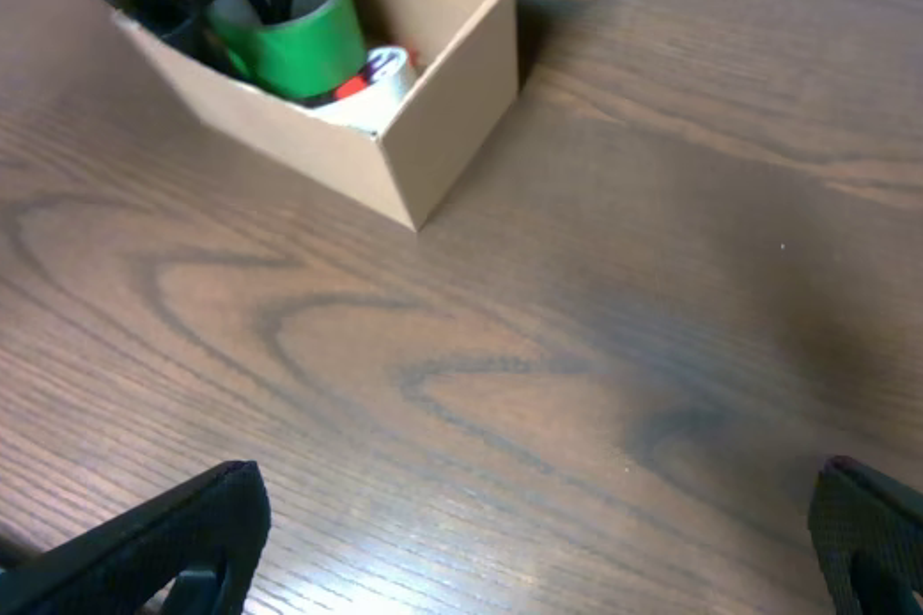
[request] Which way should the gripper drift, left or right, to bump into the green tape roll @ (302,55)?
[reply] left
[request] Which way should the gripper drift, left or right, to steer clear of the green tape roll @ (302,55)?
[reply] right
